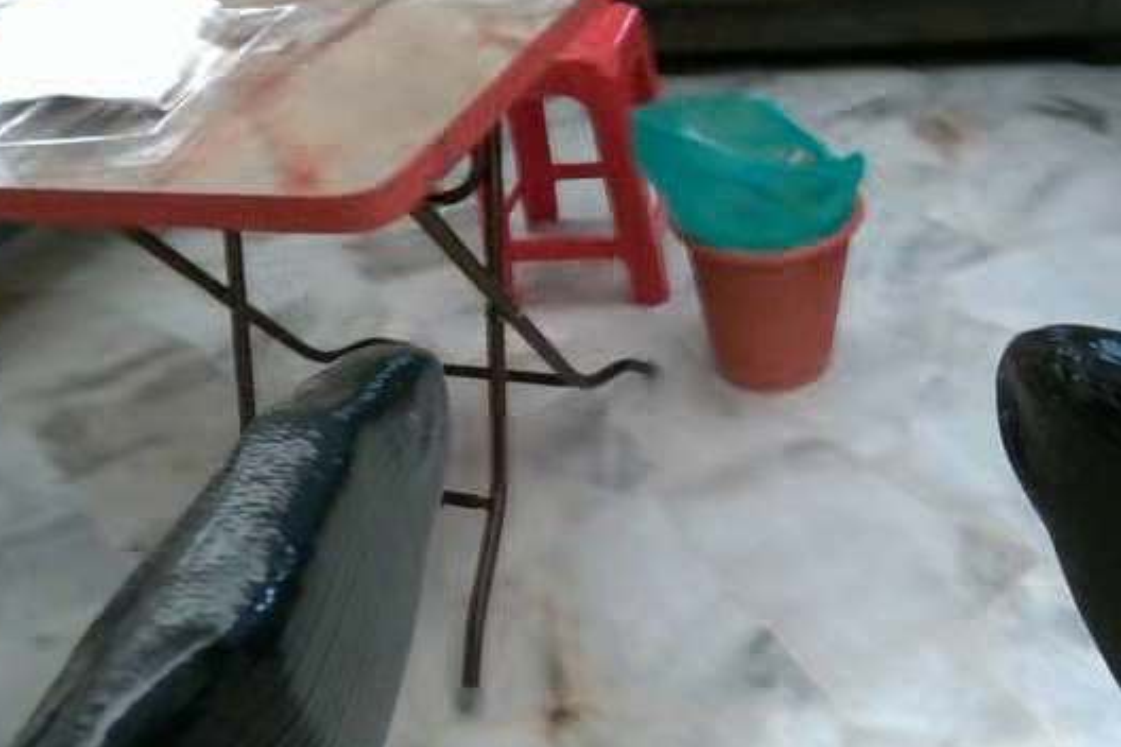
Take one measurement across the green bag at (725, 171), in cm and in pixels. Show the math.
Actual size ≈ 31.0 cm
Endpoints: (644, 171), (863, 171)
Size in pixels = 863 - 644 = 219 px
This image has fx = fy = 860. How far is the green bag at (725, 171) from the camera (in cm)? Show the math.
Depth = focal length * actual size / size in pixels = 860 * 31.0 / 219 = 121.7 cm
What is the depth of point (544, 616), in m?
1.080
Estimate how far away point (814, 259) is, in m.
1.164
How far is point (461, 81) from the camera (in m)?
0.421
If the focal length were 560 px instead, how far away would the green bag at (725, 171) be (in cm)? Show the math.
Depth = focal length * actual size / size in pixels = 560 * 31.0 / 219 = 79.3 cm
